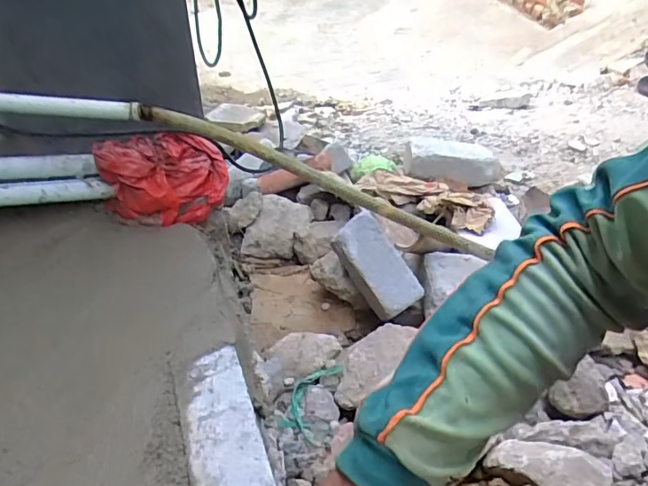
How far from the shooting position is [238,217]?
3.403 ft

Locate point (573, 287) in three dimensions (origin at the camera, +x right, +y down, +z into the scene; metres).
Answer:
(0.158, 0.028, 0.330)

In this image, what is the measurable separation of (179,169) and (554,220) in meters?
0.606

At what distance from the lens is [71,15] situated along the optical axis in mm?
706

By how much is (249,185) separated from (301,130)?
0.493m

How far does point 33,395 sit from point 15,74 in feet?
1.463

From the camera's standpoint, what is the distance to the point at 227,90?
2393mm

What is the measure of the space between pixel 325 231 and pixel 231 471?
2.006ft

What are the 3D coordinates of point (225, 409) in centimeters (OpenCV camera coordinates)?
(-10.1, 17.0, 53.2)

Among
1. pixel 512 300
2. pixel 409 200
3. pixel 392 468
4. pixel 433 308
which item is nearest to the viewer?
pixel 392 468

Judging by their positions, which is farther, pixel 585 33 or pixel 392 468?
pixel 585 33

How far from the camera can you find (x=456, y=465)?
31.4 centimetres

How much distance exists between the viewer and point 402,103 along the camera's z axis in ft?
6.717

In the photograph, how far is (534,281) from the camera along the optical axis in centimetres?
32.8

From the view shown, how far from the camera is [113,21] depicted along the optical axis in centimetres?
74.3

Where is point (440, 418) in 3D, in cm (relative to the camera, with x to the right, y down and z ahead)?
(6.9, 10.5, 31.1)

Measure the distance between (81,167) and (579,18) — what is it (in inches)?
94.64

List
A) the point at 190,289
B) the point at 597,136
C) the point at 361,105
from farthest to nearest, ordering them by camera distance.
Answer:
the point at 361,105
the point at 597,136
the point at 190,289

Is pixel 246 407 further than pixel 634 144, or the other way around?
pixel 634 144

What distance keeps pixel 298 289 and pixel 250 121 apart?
2.627ft

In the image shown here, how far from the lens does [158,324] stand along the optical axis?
0.624m

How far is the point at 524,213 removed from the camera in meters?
1.016

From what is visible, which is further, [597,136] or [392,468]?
[597,136]
